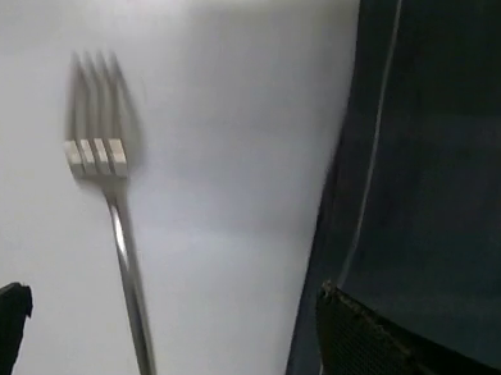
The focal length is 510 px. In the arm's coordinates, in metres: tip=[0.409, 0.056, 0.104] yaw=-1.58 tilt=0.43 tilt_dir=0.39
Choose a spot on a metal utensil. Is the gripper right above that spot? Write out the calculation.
Metal utensil: pixel (101, 108)
Going straight down, the gripper lands at: (211, 180)
Gap right in the picture ~ -0.048 m
Gap up in the picture ~ 0.032 m
Picture right, in the arm's axes = (cos(yaw), sin(yaw)) = (cos(-1.58), sin(-1.58)) = (-0.009, -1.000)
Picture up, in the arm's axes = (-sin(yaw), cos(yaw)) = (1.000, -0.009)
Move = gap right * picture right + gap up * picture up = -0.048 * (-0.009, -1.000) + 0.032 * (1.000, -0.009) = (0.032, 0.048) m
Goal = tip + move = (0.409, 0.056) + (0.032, 0.048) = (0.441, 0.104) m
Distance to move = sqrt(0.032**2 + 0.048**2) = 0.058 m
Lined up (within 0.02 m)? 0.058 >= 0.02, so no
